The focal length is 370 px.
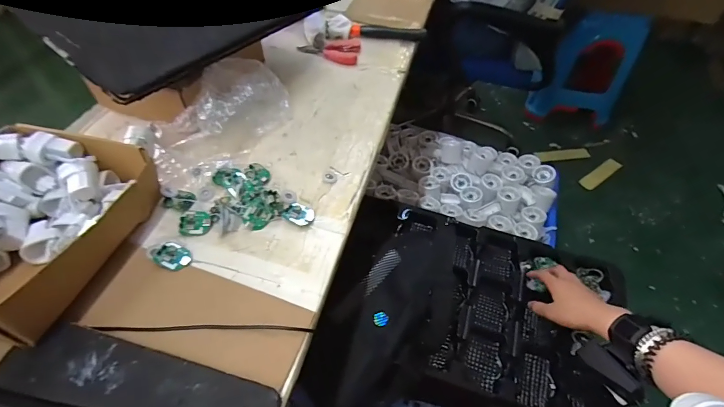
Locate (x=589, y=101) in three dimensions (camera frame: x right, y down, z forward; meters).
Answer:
(1.011, -0.455, 1.634)

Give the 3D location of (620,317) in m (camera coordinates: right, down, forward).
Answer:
(0.305, 0.135, 0.434)

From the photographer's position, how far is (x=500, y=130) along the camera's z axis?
4.857 feet

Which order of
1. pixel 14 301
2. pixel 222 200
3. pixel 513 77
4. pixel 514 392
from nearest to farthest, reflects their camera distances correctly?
pixel 14 301 < pixel 222 200 < pixel 514 392 < pixel 513 77

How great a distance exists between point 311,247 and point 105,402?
0.741 feet

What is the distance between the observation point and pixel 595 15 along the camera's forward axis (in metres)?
1.37

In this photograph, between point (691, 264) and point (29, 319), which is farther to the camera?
point (691, 264)

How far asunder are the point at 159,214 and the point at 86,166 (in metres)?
0.09

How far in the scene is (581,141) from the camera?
1572 millimetres

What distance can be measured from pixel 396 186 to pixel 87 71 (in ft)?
2.39

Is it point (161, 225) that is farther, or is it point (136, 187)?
point (161, 225)

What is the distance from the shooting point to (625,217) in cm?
137.0

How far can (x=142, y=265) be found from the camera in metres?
0.39

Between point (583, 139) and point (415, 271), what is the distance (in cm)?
140.1

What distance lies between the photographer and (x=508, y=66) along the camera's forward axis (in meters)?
1.14

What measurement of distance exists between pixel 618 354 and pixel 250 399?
41.0 centimetres

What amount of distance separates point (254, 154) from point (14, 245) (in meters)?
0.27

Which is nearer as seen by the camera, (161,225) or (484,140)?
(161,225)

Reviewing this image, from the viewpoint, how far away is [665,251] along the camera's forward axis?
1265 millimetres

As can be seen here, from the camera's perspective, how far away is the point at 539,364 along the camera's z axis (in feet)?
1.82

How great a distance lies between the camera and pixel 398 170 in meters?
1.05

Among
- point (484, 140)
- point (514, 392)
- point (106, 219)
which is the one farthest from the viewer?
point (484, 140)

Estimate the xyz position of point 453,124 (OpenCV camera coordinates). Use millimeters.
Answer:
(367, -319, 1472)
